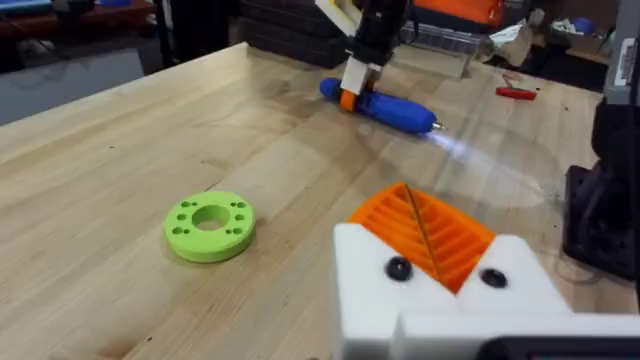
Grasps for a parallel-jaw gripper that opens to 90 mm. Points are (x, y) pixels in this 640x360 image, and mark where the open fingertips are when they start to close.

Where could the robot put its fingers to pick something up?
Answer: [[161, 220], [215, 227]]

